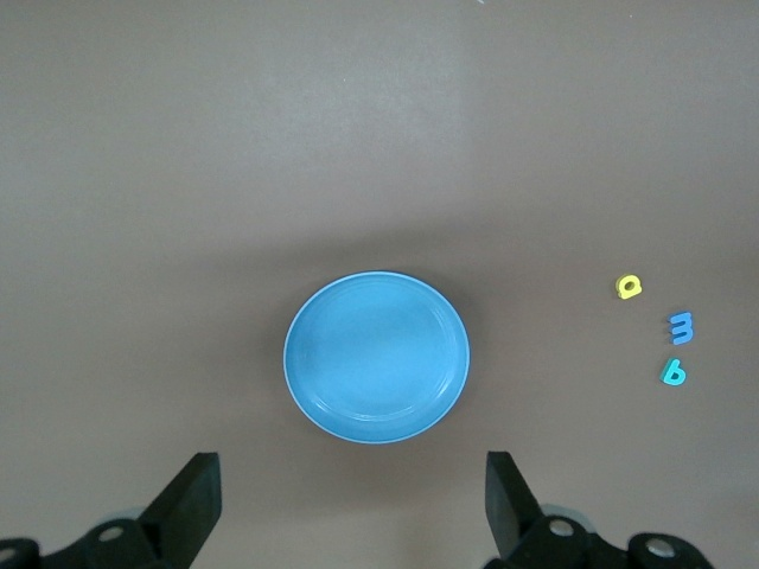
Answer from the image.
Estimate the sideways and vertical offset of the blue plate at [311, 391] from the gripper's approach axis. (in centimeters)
Left by 7.0 cm, down by 8.1 cm
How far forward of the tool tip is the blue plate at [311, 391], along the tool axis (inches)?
13.3 in
